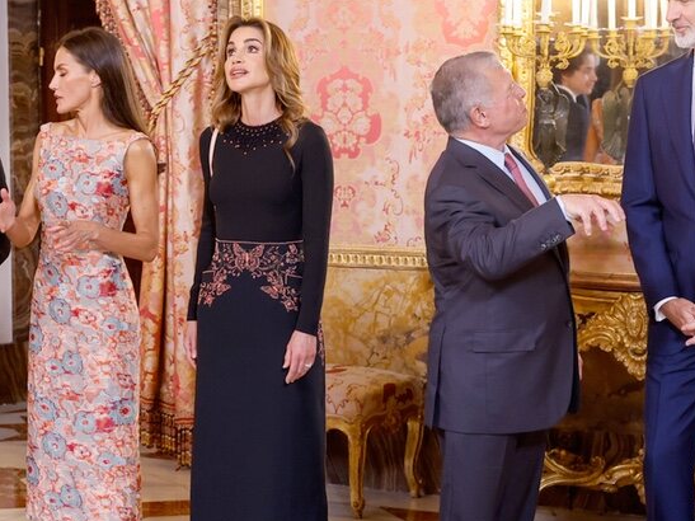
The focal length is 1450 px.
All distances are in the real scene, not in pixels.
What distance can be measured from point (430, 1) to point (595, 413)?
179 centimetres

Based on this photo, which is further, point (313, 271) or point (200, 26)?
point (200, 26)

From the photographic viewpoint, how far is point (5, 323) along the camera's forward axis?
829 centimetres

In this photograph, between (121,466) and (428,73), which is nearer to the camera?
(121,466)

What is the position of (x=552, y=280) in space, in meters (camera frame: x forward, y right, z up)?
(3.40, 0.48, -0.05)

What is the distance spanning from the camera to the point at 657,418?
3639 millimetres

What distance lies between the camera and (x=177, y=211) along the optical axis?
6573 millimetres

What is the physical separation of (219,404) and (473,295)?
81 centimetres

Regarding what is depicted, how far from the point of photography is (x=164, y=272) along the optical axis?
672 centimetres

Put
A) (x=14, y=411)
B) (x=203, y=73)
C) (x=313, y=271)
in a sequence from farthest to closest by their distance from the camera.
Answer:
(x=14, y=411)
(x=203, y=73)
(x=313, y=271)

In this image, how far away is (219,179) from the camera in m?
3.83

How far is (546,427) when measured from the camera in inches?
133

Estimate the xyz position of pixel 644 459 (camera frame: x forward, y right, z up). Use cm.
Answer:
(368, 75, -50)

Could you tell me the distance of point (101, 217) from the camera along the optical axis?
3959mm

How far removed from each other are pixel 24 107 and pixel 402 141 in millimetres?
3078

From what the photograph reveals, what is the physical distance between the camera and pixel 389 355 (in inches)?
241

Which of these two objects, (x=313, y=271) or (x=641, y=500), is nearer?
(x=313, y=271)

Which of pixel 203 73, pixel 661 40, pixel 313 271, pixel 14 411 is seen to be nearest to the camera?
pixel 313 271

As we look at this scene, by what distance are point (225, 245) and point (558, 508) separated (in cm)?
247

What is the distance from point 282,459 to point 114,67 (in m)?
1.15

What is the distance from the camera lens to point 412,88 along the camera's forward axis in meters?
6.00

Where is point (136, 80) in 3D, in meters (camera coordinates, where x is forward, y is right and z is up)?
(6.72, -0.97, 0.83)

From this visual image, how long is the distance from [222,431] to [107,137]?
0.86m
